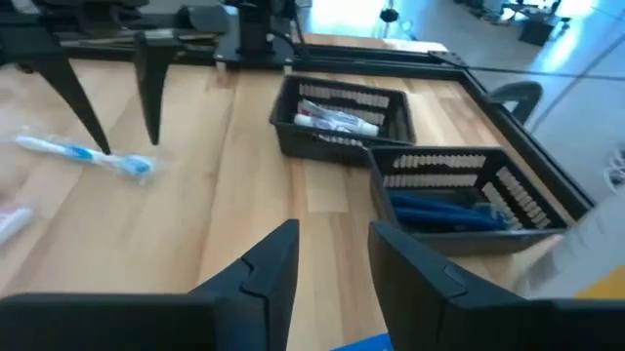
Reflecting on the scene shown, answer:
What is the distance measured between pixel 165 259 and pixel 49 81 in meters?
0.151

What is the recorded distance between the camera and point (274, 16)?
0.508 m

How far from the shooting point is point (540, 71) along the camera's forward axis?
2.820m

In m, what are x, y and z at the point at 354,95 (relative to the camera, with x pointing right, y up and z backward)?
(0.058, 0.107, -0.412)

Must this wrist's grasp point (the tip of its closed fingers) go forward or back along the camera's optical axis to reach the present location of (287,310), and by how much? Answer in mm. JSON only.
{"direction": "back", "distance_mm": 25}

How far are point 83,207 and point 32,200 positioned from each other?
0.048 metres

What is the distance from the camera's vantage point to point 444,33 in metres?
3.260

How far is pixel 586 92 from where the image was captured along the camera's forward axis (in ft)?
8.770

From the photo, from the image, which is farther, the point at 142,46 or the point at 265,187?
the point at 265,187

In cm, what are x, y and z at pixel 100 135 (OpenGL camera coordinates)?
(-15.1, 3.1, -22.6)

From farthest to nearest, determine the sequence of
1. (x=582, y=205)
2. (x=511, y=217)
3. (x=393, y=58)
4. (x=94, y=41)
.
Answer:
(x=393, y=58) > (x=582, y=205) > (x=511, y=217) > (x=94, y=41)

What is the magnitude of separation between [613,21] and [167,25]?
5.790 m

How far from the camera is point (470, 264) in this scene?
0.946 ft

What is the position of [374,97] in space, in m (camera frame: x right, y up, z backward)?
(0.084, 0.103, -0.411)

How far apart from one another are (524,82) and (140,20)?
525 mm

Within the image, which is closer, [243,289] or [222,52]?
[243,289]

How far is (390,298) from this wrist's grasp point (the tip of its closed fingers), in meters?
0.030

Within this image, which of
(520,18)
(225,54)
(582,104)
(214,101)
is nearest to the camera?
(214,101)

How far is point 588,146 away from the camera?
2.065 m

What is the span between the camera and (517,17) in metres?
3.754

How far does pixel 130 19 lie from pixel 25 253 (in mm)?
205

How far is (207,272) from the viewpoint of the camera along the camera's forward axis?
0.258m

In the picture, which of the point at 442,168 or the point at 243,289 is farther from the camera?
the point at 442,168

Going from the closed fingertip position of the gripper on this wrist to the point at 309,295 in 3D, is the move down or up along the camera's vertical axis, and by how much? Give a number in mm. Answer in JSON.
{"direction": "down", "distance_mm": 76}

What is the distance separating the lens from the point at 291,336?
0.229 meters

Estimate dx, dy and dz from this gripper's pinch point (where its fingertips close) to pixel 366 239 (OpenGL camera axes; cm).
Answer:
(4.3, -4.0, -18.9)

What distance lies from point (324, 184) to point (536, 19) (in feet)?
13.900
